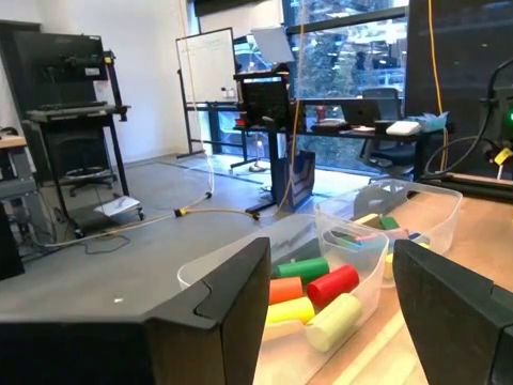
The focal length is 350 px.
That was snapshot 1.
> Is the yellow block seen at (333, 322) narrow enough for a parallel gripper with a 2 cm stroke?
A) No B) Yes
A
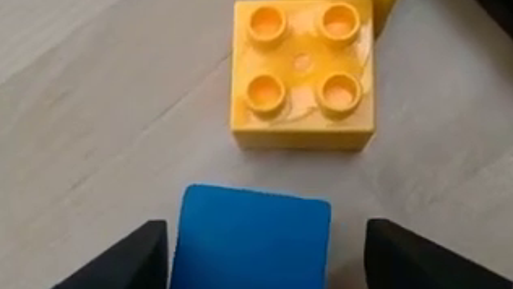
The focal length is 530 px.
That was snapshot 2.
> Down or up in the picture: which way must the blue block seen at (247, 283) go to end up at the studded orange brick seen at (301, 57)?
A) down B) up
B
